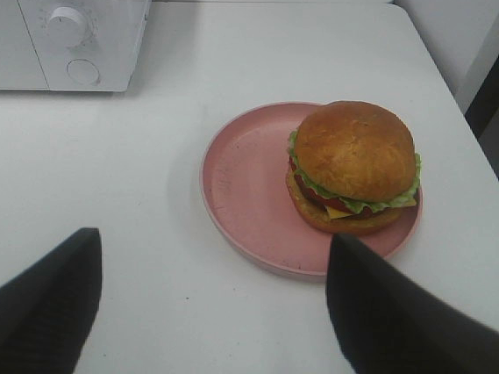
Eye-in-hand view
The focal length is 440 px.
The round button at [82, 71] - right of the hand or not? no
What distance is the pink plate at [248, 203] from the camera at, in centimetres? 42
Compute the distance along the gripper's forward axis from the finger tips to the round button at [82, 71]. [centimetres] 40
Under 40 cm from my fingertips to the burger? yes
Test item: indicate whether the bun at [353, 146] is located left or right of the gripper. right
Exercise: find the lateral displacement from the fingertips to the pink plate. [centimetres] 3 to the right
